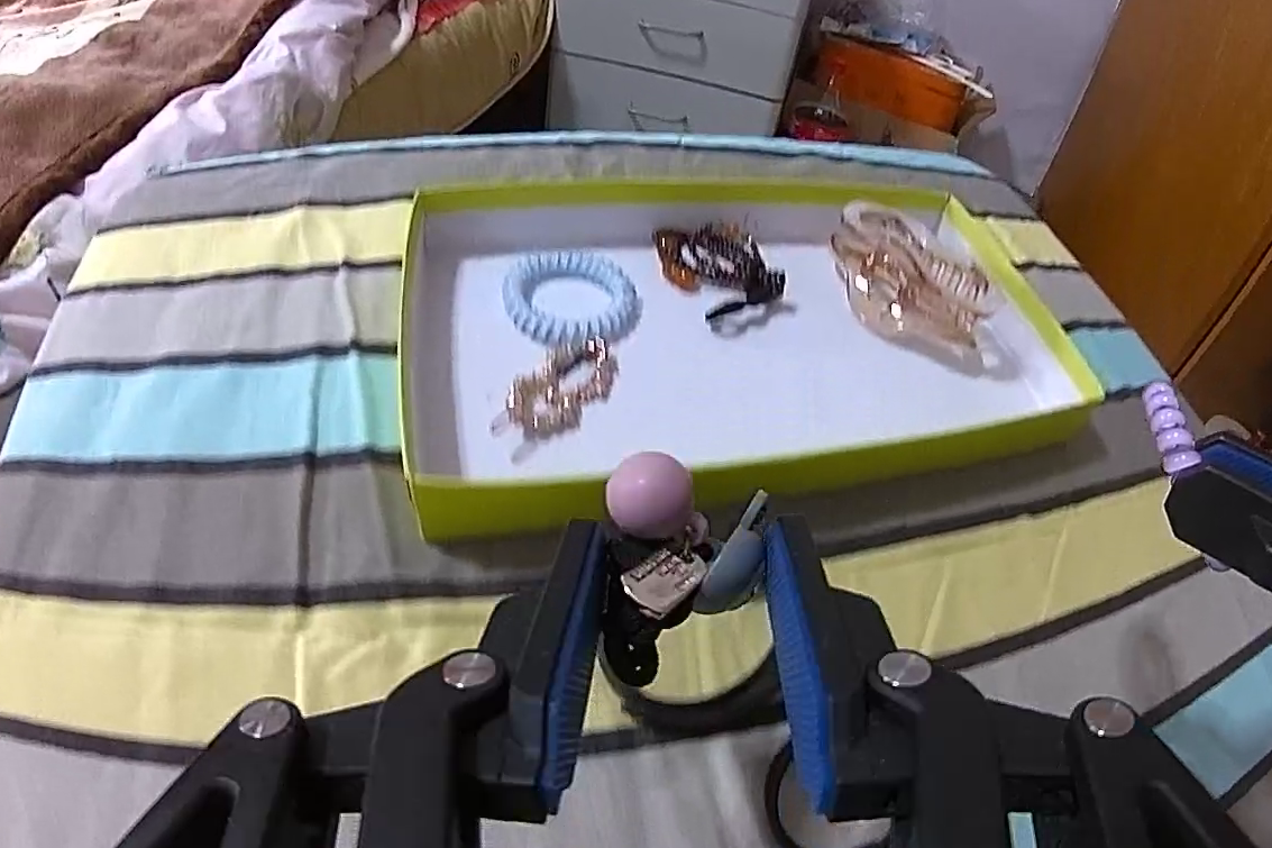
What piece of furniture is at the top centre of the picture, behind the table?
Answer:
A white chest of drawers
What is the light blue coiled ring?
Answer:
A spiral hair tie
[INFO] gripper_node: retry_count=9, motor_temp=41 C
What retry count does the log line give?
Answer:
9 retries
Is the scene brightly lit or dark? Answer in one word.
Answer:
Bright
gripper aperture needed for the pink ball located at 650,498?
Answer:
~0.6 in
